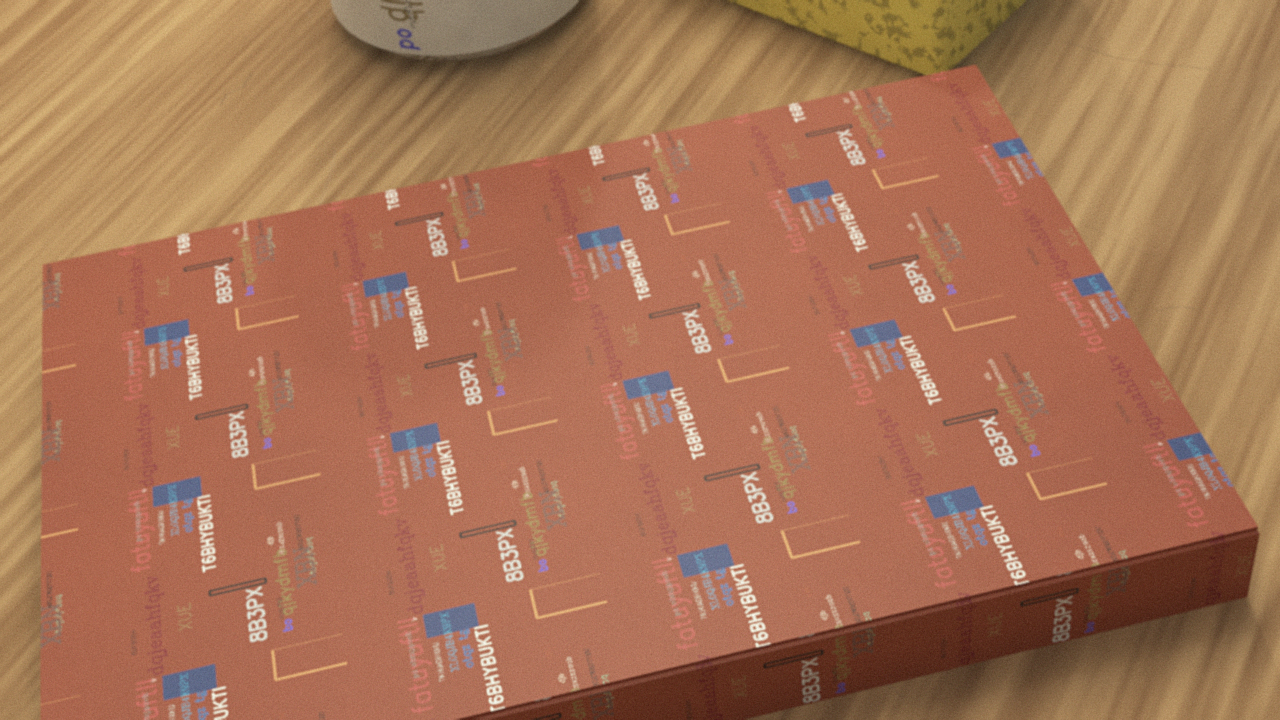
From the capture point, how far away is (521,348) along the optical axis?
43.4 centimetres

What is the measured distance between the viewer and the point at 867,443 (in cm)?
40.3

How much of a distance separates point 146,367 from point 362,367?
0.051m

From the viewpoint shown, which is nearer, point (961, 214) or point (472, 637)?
point (472, 637)

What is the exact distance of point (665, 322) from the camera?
0.436m

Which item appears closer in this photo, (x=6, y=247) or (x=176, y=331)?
(x=176, y=331)

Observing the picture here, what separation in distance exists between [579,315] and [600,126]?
3.92 inches

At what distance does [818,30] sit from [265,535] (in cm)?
22.9

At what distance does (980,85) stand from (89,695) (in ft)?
0.852

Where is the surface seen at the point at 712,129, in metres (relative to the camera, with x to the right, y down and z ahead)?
(0.018, -0.058, 0.484)

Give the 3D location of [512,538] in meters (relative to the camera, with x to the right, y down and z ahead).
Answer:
(-0.026, 0.036, 0.394)

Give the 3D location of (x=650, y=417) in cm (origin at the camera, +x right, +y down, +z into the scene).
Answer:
(0.2, 1.2, 41.5)

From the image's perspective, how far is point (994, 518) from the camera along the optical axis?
15.18 inches

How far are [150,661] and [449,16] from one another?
8.78 inches

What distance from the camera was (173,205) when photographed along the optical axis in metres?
0.517

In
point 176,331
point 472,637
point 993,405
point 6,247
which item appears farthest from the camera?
point 6,247

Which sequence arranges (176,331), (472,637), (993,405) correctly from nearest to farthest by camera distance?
(472,637), (993,405), (176,331)

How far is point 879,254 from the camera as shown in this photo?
0.445m

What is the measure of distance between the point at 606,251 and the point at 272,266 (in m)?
0.080

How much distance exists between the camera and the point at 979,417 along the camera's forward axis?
406 mm

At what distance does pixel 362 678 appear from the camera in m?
0.372

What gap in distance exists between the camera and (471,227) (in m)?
0.466
